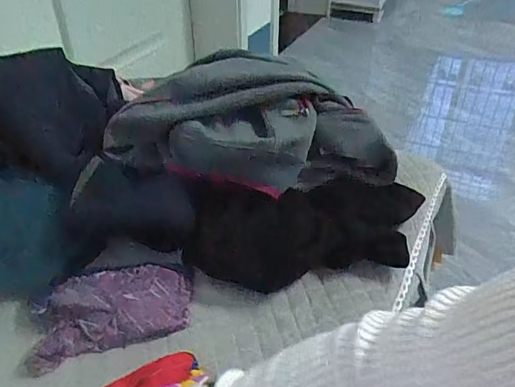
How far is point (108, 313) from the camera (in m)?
0.521
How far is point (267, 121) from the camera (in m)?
0.581
